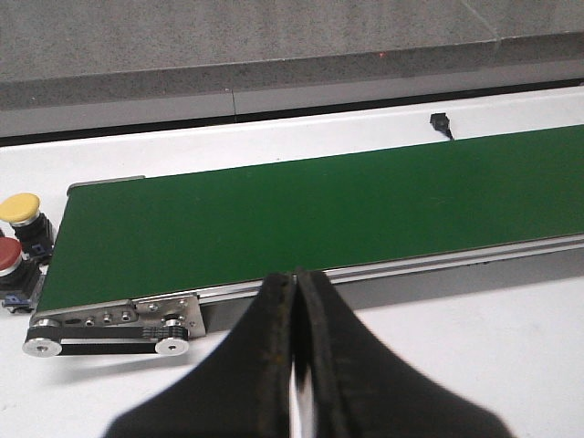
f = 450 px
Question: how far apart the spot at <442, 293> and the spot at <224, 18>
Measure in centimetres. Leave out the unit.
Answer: 50.4

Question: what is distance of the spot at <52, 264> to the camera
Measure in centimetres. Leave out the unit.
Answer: 39.6

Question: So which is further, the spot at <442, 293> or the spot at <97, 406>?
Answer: spot at <442, 293>

